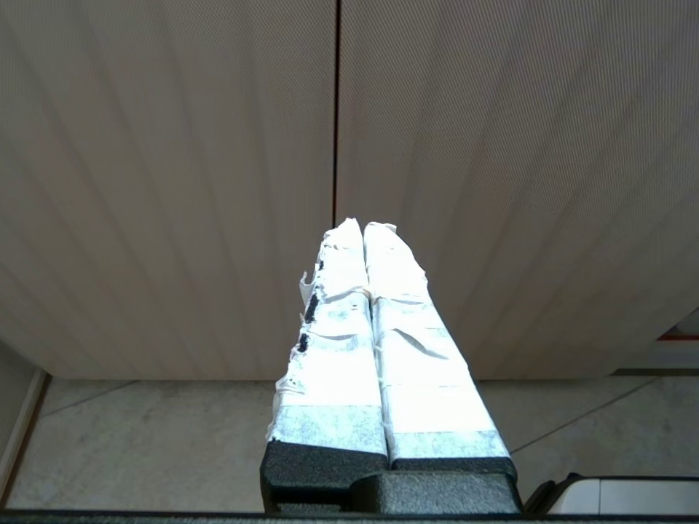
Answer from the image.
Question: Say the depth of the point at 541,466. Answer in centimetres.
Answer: The camera is 69.7 centimetres from the point at 541,466.

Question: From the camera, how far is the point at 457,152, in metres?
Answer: 0.339 metres or so.

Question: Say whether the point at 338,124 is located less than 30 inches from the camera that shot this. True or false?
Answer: True.

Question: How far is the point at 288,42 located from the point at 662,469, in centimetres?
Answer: It's about 77.9 centimetres.

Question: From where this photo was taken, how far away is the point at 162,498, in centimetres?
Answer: Around 64.5 centimetres.

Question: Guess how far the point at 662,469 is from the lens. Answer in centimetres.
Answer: The depth is 70.4 centimetres.

